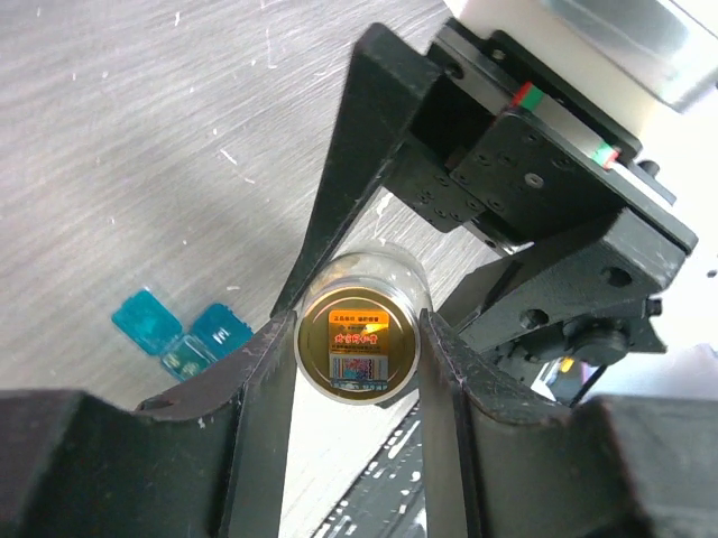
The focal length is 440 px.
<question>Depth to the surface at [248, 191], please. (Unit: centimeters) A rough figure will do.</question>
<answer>37 cm or so.</answer>
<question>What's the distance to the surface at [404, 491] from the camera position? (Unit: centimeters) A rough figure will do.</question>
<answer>6 cm.</answer>
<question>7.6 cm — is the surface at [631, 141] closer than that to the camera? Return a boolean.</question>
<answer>False</answer>
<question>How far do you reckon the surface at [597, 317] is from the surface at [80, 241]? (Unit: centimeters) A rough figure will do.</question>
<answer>I get 38 cm.</answer>
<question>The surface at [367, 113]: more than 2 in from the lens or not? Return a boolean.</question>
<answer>True</answer>
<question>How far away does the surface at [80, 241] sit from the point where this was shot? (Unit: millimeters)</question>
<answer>I'd say 306 mm.</answer>
